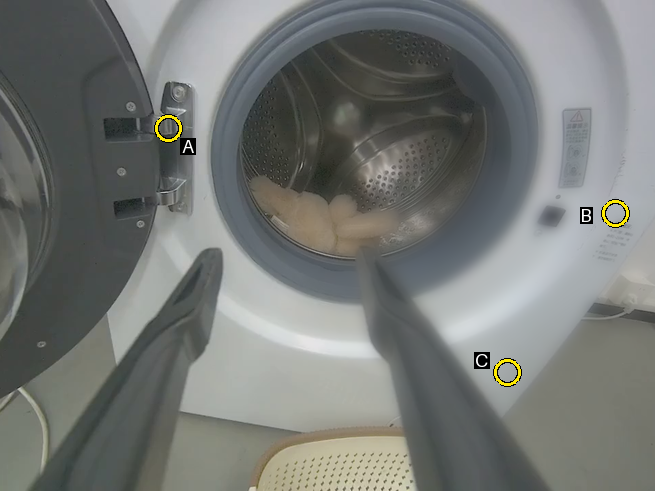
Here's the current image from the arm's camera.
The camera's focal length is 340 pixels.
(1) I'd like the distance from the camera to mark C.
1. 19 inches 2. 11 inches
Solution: 1. 19 inches
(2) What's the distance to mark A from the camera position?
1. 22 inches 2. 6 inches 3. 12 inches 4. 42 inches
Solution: 3. 12 inches
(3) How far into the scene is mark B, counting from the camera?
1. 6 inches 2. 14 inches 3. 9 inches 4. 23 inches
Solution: 2. 14 inches
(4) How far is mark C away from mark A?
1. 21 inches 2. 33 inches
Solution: 1. 21 inches
